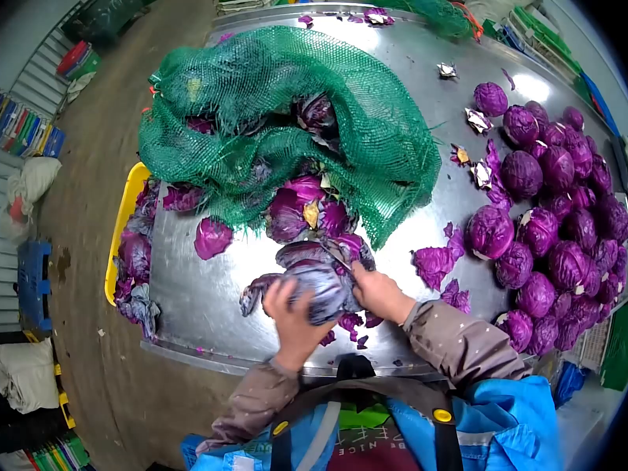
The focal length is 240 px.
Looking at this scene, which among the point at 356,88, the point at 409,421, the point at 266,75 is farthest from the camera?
the point at 266,75

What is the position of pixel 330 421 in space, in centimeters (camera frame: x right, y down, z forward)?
(2.1, 18.2, 18.4)

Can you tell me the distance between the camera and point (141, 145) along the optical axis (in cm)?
34.5

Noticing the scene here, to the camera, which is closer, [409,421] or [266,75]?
[409,421]

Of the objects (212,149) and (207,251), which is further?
(207,251)

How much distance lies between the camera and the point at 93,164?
1326 millimetres

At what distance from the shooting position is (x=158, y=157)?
336mm

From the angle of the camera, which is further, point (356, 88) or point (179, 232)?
point (179, 232)

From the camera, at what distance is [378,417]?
0.205 metres

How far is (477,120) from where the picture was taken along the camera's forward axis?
0.462 m

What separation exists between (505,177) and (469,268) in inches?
9.62

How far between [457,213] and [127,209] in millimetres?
1093

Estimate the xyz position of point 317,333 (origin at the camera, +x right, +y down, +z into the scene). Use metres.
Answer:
(0.008, 0.153, 0.358)

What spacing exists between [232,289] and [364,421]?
353 mm

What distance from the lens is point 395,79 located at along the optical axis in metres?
0.315

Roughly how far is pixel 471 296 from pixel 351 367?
0.975 feet

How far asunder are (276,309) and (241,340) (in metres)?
0.174

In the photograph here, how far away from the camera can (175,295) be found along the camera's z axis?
1.509ft

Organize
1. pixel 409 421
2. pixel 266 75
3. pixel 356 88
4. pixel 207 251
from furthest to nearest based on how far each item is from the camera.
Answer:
1. pixel 207 251
2. pixel 266 75
3. pixel 356 88
4. pixel 409 421

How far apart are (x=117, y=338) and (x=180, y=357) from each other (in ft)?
4.868

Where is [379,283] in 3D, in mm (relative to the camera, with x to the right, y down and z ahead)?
(108, 77, 377)

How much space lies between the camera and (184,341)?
440 mm

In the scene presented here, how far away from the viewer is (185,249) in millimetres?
468
